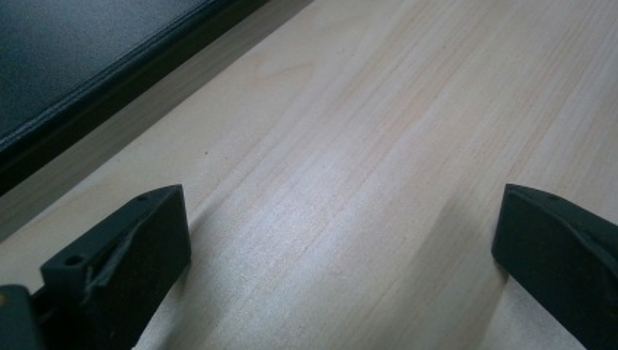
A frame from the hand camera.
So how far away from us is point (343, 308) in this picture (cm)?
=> 11.5 centimetres
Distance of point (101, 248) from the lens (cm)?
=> 6.5 centimetres
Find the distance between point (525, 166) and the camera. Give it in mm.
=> 138 millimetres
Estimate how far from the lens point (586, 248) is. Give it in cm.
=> 6.4 centimetres
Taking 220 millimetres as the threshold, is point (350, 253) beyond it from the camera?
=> nope
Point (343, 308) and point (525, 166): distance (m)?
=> 0.101 metres
